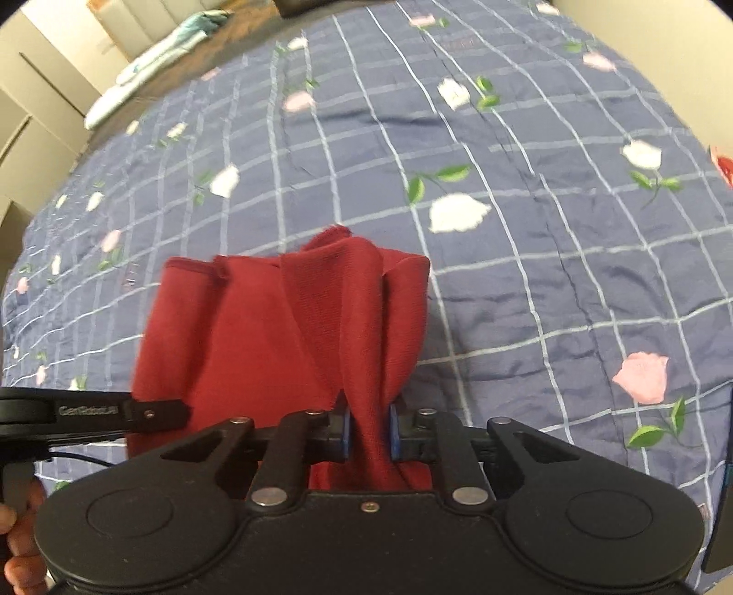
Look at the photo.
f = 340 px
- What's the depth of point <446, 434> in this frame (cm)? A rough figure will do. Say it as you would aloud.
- eight centimetres
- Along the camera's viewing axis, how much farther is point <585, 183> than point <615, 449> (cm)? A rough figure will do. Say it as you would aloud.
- seven centimetres
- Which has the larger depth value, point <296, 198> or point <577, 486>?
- point <296, 198>
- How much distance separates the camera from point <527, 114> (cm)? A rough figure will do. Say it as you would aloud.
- thirty centimetres
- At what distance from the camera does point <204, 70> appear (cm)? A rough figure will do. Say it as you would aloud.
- sixty-eight centimetres
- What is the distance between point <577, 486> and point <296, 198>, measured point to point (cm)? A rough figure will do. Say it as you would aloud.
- thirty-five centimetres
